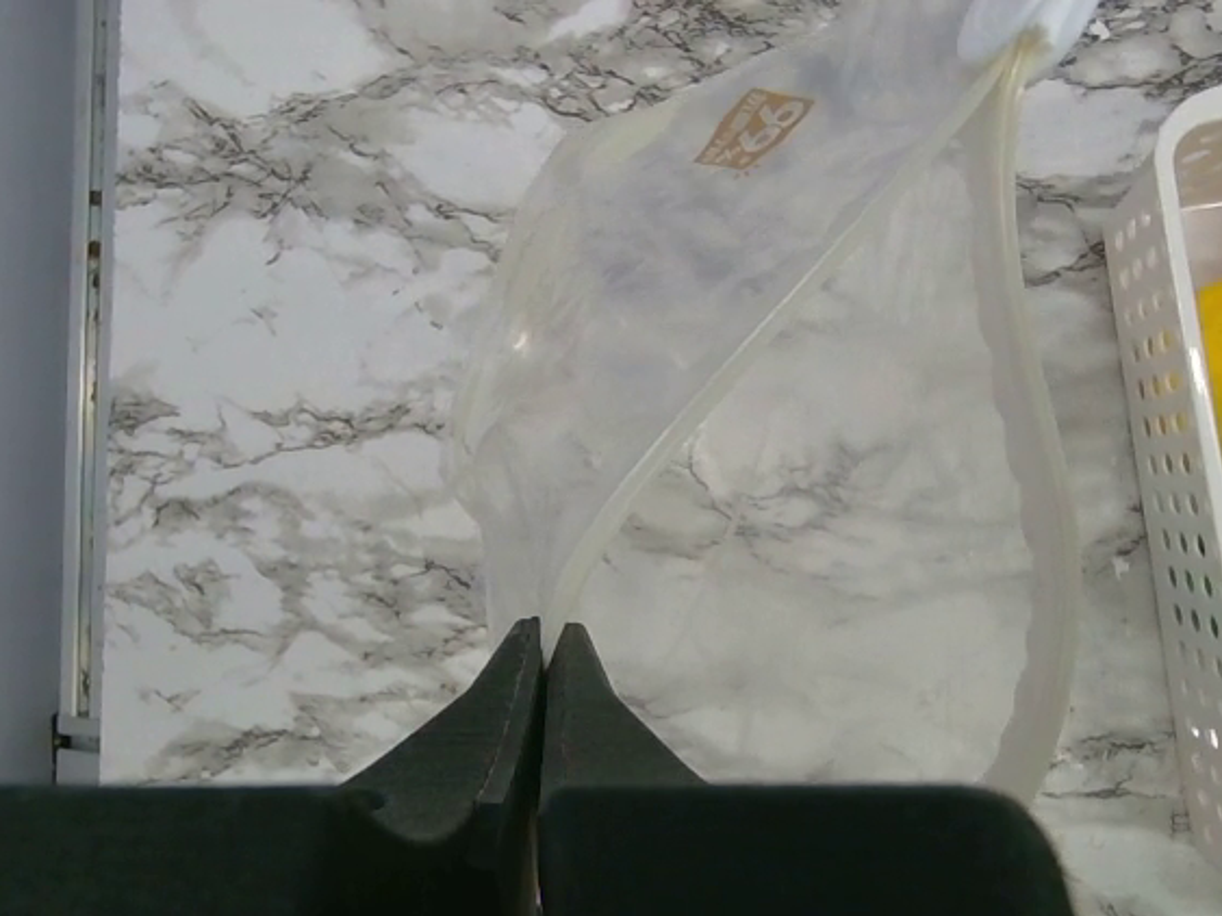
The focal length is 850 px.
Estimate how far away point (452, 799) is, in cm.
7.4
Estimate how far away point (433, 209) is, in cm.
40.2
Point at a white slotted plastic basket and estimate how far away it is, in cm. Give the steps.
Position in the image: (1199, 218)
Edges: (1191, 98), (1191, 832)
Span in the image = 832 - 98 = 734 px
True span ~ 28.1 cm
Distance from the camera = focal length * true span / span in the image = 850 * 28.1 / 734 = 32.5 cm
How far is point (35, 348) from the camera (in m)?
0.46
